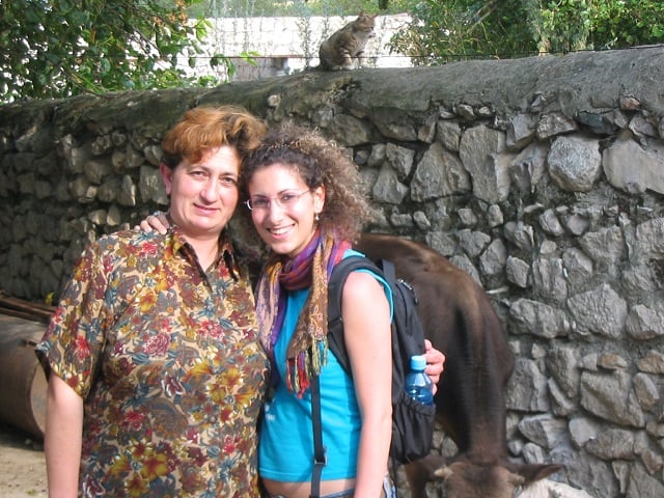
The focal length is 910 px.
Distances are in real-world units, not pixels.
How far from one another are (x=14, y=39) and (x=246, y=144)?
5530 mm

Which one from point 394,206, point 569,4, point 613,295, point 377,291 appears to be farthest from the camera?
point 569,4

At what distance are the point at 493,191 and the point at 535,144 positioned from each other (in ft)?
1.05

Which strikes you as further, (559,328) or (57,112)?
(57,112)

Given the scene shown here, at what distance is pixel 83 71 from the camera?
26.1 feet

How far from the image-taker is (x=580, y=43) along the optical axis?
896 centimetres

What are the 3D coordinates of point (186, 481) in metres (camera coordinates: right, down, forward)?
(-0.38, 0.60, 2.36)

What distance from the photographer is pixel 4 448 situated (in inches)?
235

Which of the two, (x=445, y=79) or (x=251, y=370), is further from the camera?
(x=445, y=79)

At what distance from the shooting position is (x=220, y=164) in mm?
2521

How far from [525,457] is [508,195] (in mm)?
1300

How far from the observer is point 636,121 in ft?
13.1

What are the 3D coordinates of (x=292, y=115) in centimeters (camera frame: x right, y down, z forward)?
(-24, -82, 557)

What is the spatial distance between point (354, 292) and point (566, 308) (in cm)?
231

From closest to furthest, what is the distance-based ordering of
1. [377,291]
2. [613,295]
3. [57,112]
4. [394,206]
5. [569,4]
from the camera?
[377,291] < [613,295] < [394,206] < [57,112] < [569,4]

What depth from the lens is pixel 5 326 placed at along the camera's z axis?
638 cm

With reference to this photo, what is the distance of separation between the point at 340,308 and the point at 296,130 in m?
0.57

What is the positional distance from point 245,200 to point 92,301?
53 centimetres

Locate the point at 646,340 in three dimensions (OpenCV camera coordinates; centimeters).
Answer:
(139, 41, 403)

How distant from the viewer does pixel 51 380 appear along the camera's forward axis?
2.32 m

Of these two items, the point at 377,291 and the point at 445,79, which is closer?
the point at 377,291

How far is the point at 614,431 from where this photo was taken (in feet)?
13.6

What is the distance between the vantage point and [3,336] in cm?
620
